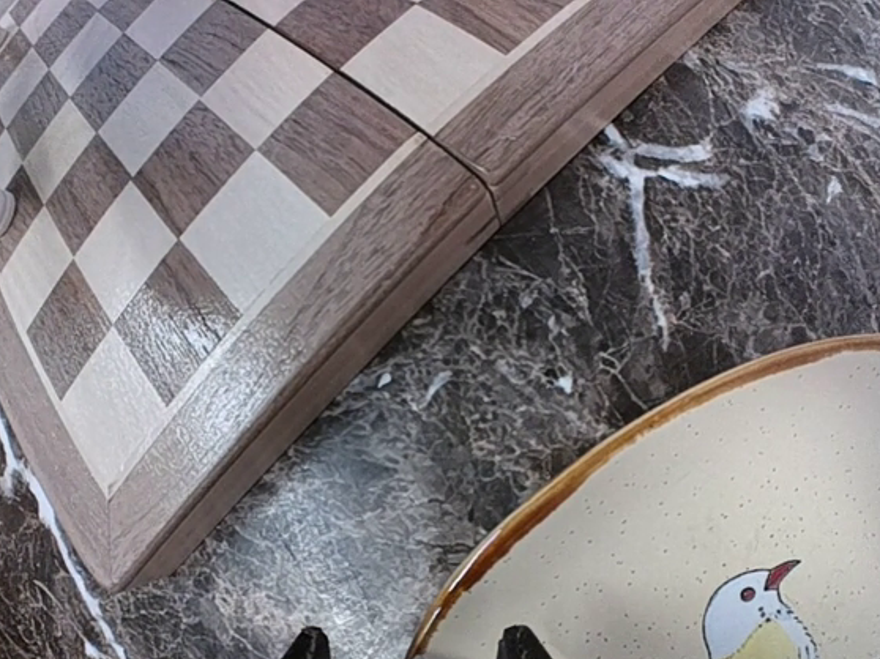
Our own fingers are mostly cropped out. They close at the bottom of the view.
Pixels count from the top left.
Q: How far must the arm move sideways so the gripper is aligned with the board at column 240, row 205?
A: Left by 1.7 in
Q: How far must the arm move sideways so the gripper is aligned with the round bird-painted plate at column 680, row 536?
A: Right by 2.2 in
Q: Tell me whether the jaws would still fall short of the board at column 240, row 205 once pushed 2 in along their axis.
A: Yes
